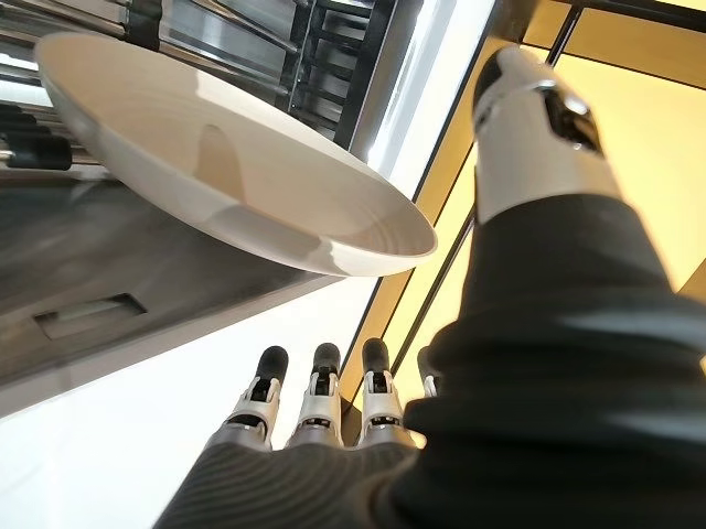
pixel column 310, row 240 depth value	11.4 centimetres
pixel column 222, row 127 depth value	23.9 centimetres
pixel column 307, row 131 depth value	27.6 centimetres
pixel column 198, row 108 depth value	22.7 centimetres
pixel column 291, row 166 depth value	25.8 centimetres
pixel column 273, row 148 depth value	26.0 centimetres
